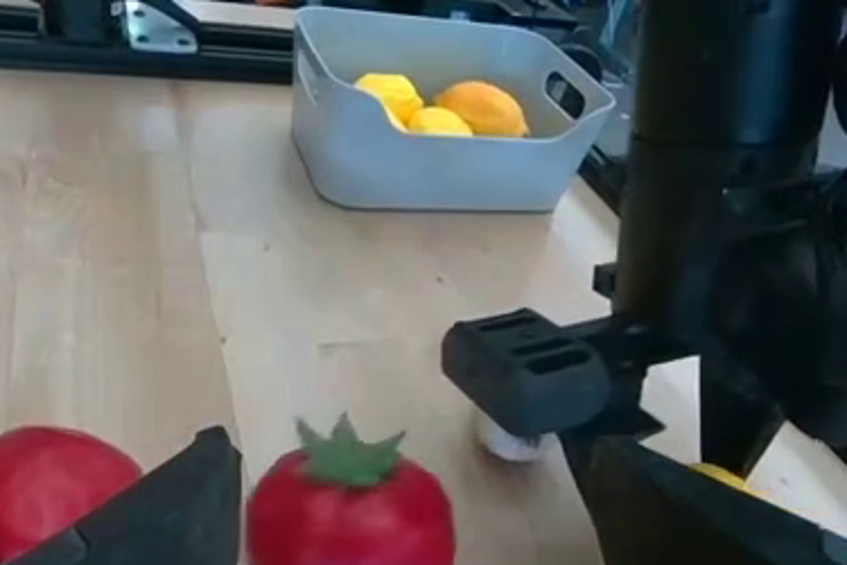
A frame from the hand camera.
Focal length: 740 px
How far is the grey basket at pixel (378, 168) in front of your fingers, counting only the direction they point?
35.8 cm
